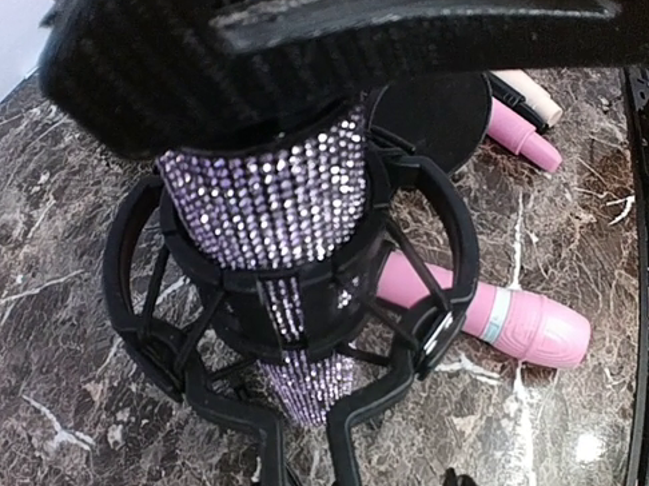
Prompt: Say the depth of point (x=542, y=389).
A: 166 mm
B: 446 mm
C: 101 mm
D: 272 mm
Response: D

Prompt: Which is farther out, point (x=294, y=262) or point (x=621, y=318)?
A: point (x=621, y=318)
B: point (x=294, y=262)
Response: A

Prompt: Is it the case that point (x=171, y=180) lies farther from the camera than point (x=24, y=164)?
A: Yes
B: No
Response: B

Prompt: the depth at point (x=409, y=349)?
A: 100 mm
B: 194 mm
C: 377 mm
Response: A

